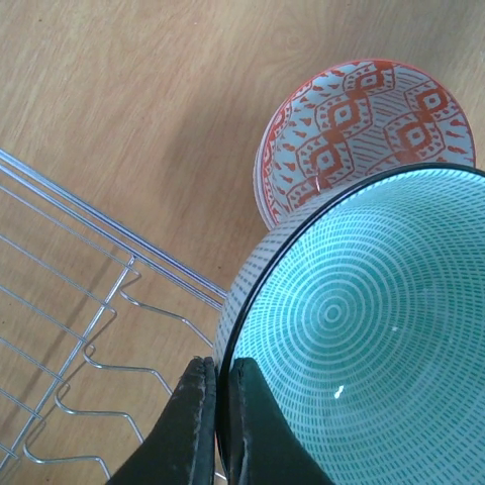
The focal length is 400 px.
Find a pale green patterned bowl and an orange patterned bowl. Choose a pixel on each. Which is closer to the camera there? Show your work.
Pale green patterned bowl: at (387, 310), depth ≈ 14.8 cm
Orange patterned bowl: at (369, 116), depth ≈ 24.7 cm
Comparison: 14.8 < 24.7
Closer to the camera: pale green patterned bowl
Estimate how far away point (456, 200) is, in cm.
11.4
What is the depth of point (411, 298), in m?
0.144
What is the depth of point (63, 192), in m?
0.304
